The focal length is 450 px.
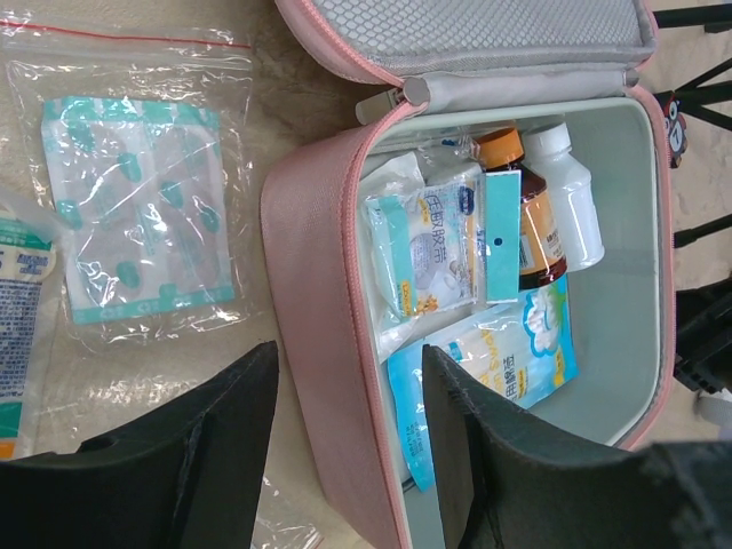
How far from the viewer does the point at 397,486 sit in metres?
0.18

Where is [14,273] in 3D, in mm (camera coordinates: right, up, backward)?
(-131, 2, -161)

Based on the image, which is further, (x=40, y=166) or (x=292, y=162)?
(x=292, y=162)

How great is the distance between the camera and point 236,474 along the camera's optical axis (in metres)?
0.10

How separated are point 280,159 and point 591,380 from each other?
296 mm

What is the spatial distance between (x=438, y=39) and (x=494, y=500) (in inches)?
6.78

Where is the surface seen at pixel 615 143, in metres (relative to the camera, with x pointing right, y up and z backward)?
(0.165, 0.092, -0.301)

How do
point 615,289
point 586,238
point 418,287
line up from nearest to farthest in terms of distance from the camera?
point 418,287
point 586,238
point 615,289

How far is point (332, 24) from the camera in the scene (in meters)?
0.15

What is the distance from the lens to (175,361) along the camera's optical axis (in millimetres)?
202

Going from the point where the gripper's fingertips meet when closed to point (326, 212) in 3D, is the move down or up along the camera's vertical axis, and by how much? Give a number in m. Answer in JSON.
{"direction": "up", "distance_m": 0.048}

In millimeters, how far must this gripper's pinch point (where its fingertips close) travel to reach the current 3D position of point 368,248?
82

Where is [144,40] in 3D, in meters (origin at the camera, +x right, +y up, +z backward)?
(-0.095, 0.099, -0.183)

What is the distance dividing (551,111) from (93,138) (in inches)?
8.17

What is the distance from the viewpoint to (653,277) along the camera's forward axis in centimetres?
31.0

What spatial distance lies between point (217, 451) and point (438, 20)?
178 mm

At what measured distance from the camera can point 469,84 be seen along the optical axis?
0.604 feet

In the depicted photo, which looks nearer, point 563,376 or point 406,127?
point 406,127

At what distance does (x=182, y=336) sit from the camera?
203 millimetres

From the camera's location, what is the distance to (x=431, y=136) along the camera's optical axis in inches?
9.77

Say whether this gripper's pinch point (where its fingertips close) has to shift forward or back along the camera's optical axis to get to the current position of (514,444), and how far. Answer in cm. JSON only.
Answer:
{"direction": "back", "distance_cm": 7.9}

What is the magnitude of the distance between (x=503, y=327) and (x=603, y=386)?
112 millimetres

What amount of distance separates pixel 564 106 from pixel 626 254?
0.14 m

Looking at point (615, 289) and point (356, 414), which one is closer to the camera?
point (356, 414)

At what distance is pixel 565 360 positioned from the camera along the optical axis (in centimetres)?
35.4

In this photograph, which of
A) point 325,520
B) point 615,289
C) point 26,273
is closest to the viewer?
point 26,273

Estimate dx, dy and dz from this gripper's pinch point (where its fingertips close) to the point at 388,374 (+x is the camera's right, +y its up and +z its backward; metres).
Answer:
(0.017, -0.032, -0.113)
